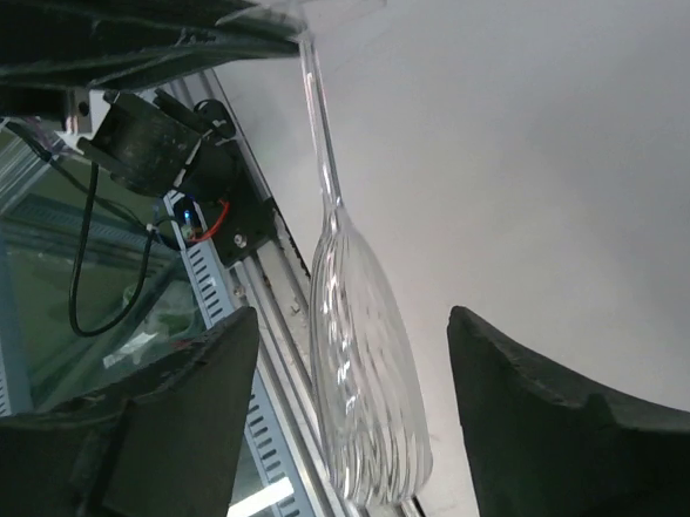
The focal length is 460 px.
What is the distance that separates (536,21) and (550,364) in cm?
40.1

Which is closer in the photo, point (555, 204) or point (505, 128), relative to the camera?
point (555, 204)

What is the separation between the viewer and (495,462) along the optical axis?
0.097 metres

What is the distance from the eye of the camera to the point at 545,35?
15.44 inches

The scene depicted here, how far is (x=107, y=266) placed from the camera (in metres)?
1.086

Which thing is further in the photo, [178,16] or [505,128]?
[505,128]

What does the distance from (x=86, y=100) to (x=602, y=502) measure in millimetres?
208

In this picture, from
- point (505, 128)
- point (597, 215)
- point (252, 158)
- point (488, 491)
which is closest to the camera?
point (488, 491)

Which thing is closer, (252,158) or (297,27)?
(297,27)

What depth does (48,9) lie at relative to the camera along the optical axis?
4.92 inches

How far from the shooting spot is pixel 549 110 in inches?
14.85

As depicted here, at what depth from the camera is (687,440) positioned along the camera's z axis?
4.1 cm

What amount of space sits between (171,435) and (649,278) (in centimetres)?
34.9

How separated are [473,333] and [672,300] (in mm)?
280

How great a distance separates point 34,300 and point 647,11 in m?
0.882

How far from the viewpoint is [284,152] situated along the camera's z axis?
493 millimetres

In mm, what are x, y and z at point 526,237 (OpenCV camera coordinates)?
(147, -17, 366)

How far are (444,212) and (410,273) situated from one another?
0.201ft

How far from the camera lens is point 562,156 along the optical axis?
36.6 centimetres

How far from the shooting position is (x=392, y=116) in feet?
1.453

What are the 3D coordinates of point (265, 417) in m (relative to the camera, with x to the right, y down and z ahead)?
(-0.075, 0.152, 0.436)

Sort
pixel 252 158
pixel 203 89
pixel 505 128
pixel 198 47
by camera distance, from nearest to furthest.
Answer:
pixel 198 47, pixel 505 128, pixel 252 158, pixel 203 89

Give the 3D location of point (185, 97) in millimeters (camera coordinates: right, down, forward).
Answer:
(-199, -201, 578)
